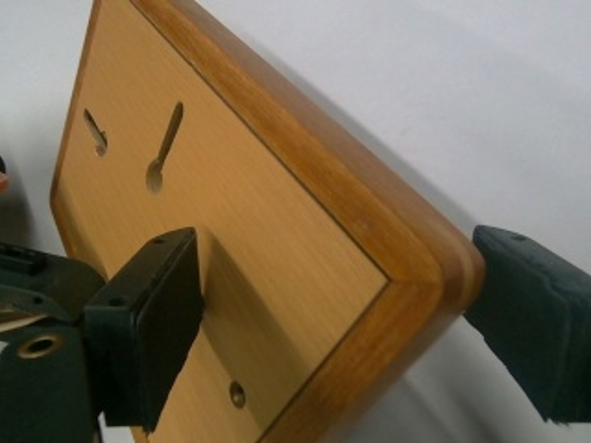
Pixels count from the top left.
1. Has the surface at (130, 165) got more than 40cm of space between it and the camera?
No
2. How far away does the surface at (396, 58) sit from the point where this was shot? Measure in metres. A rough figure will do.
Looks like 0.18m.
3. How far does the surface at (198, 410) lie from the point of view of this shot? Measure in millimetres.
Maybe 122mm.
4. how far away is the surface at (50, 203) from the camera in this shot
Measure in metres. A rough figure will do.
Maybe 0.21m.
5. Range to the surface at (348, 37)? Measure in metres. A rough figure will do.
I'd estimate 0.19m.
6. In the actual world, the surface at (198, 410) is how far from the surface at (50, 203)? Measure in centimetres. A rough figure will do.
My estimate is 14cm.
